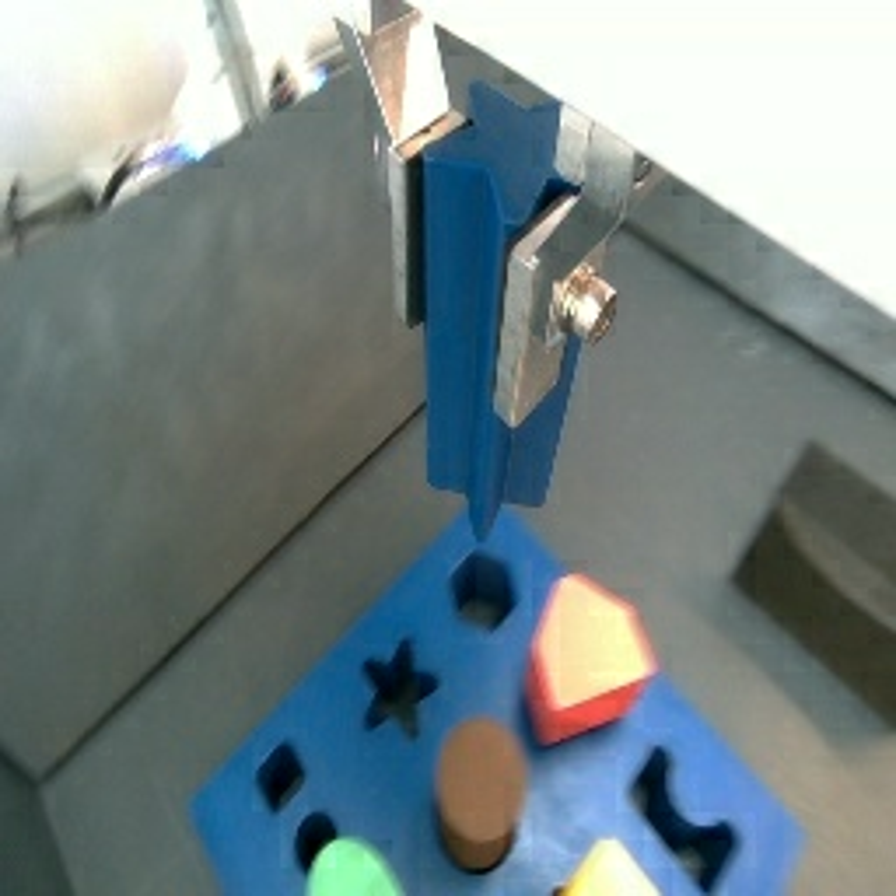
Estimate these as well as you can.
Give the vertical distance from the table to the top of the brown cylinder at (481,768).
4.0 in
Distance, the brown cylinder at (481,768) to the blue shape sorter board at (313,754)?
4.1 in
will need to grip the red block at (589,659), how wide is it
2.3 in
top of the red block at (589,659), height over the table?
4.0 in
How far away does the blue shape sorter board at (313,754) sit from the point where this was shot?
11.8 in
